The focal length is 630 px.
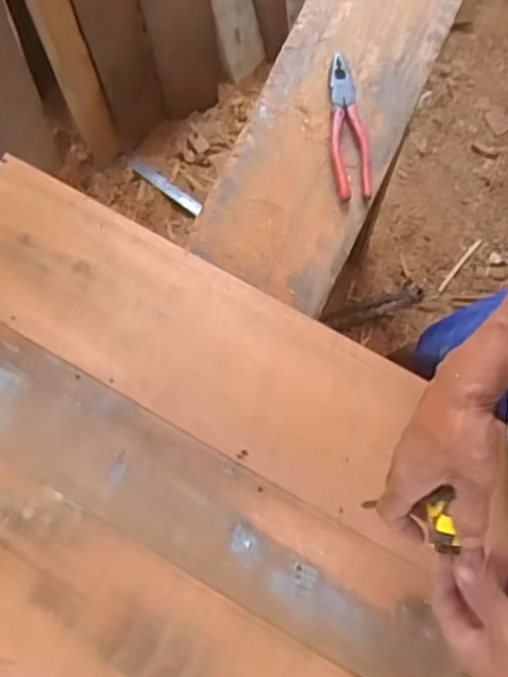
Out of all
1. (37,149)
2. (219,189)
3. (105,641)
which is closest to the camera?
(105,641)

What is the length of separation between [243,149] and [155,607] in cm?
52.8

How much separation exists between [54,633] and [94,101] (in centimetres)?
88.9

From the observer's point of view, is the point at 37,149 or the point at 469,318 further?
the point at 37,149

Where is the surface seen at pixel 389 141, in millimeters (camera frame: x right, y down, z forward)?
(163, -240, 781)

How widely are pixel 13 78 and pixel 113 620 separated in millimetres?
838

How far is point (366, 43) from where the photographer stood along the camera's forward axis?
80.6 centimetres

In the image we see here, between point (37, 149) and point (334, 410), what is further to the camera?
point (37, 149)

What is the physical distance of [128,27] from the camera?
105.8cm

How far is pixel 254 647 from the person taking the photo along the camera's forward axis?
1.972 feet

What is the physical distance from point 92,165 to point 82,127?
3.11 inches

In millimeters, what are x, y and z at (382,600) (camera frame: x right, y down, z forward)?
(124, 258, 613)

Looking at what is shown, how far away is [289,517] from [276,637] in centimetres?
11.4

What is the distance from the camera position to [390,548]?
0.628m

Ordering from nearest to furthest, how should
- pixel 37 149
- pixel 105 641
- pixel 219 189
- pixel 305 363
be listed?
pixel 105 641 → pixel 305 363 → pixel 219 189 → pixel 37 149

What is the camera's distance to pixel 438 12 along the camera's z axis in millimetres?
826

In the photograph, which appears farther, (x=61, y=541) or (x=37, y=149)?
(x=37, y=149)

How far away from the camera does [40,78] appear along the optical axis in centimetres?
103.1

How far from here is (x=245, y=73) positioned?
135.3 cm

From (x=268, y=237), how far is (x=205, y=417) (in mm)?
229

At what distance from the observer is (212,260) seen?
0.728 meters

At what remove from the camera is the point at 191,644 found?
0.596m

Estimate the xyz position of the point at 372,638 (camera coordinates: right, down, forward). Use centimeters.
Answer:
(11.3, 29.2, 60.5)
